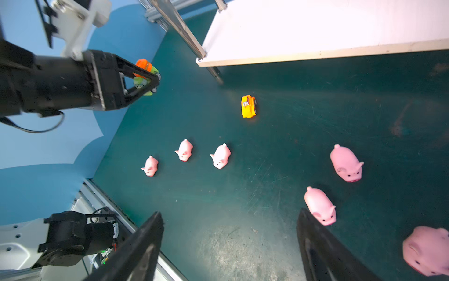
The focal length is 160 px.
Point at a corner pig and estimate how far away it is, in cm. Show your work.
Position in the image: (184, 151)
Edge pixels: (179, 157), (190, 143)
Apparent size = sqrt((190 - 179)^2 + (157 - 143)^2) = 18 px
Real size ≈ 4.3 cm
Distance from the camera = focal length * real size / apparent size = 160 * 4.3 / 18 = 38.2 cm
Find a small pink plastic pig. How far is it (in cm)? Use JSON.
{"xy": [321, 208], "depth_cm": 21.7}
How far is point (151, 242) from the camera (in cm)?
8.4
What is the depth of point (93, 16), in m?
0.192
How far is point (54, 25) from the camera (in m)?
0.182
